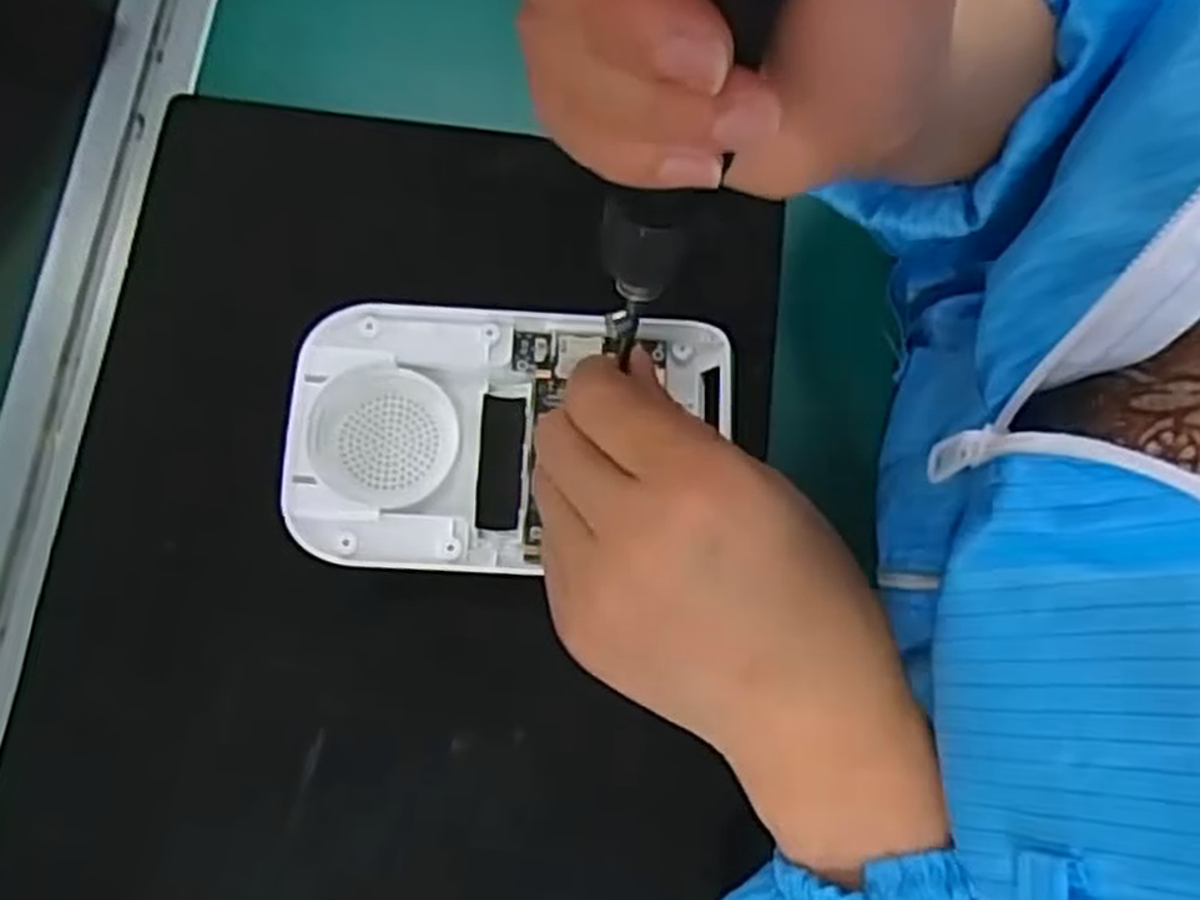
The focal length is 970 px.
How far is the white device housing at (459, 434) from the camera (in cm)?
34.9
